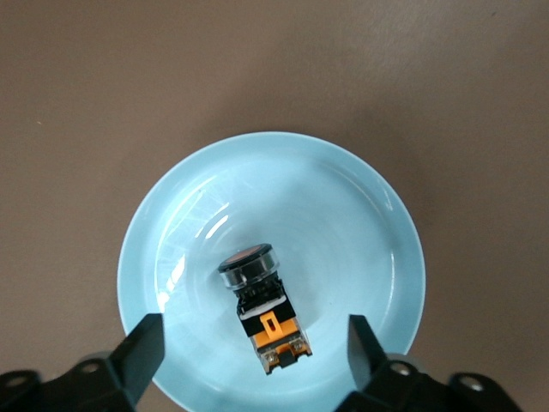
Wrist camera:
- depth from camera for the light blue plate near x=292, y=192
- 20.7 cm.
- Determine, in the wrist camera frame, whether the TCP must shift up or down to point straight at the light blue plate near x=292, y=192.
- Up.
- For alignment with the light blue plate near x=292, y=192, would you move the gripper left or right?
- Right.
